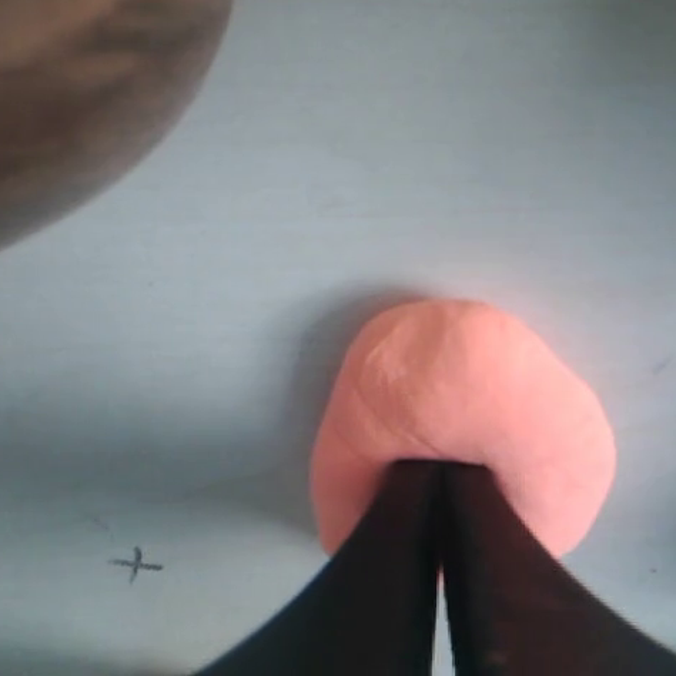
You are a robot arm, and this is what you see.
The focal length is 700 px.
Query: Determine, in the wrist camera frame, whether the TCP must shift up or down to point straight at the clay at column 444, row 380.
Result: up
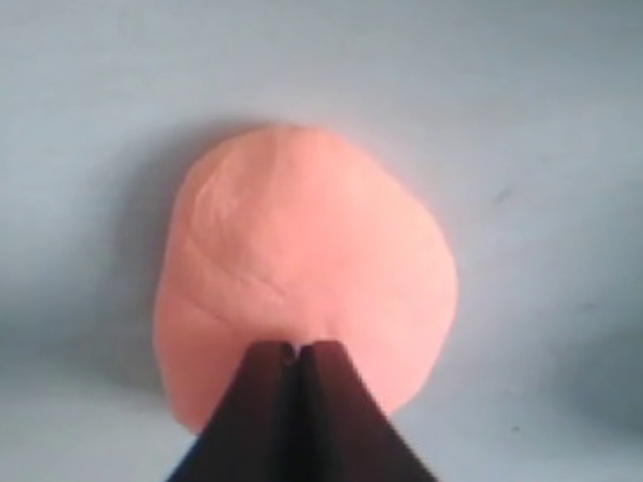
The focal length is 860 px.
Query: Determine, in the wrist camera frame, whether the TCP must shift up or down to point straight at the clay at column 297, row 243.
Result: up
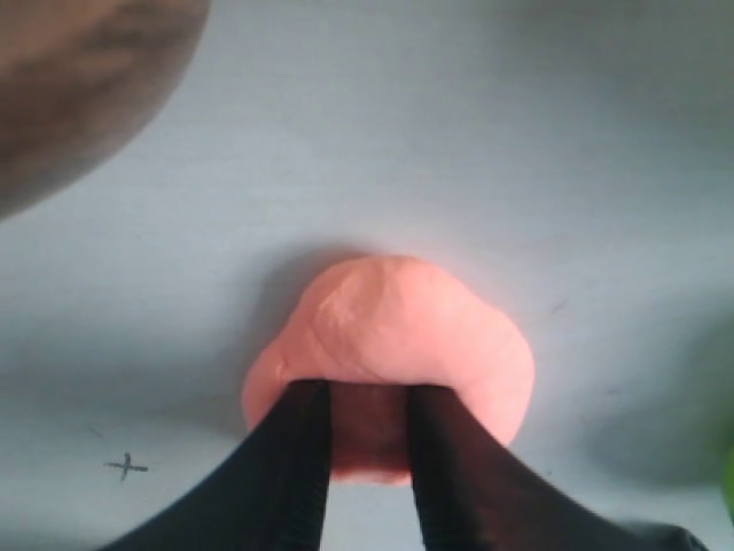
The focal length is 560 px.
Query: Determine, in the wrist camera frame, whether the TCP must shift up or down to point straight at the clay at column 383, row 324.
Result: up
